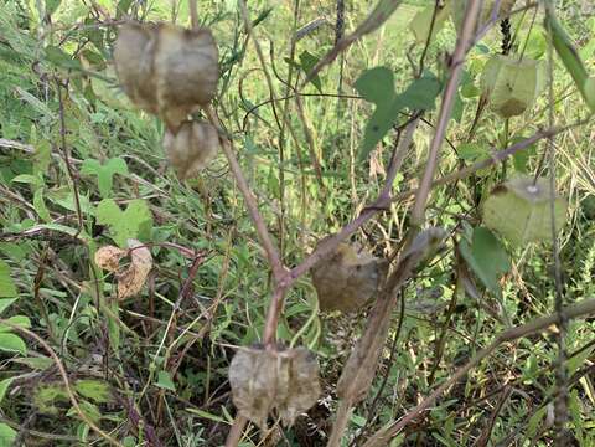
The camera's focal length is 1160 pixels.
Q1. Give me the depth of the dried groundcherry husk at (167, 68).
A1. About 35.7 centimeters

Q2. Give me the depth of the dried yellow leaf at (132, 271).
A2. About 53.6 centimeters

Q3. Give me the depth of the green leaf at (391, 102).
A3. About 37.8 centimeters

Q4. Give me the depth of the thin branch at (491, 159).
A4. About 38.7 centimeters

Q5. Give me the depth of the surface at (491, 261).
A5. About 39.8 centimeters

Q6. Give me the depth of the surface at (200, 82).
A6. About 35.8 centimeters

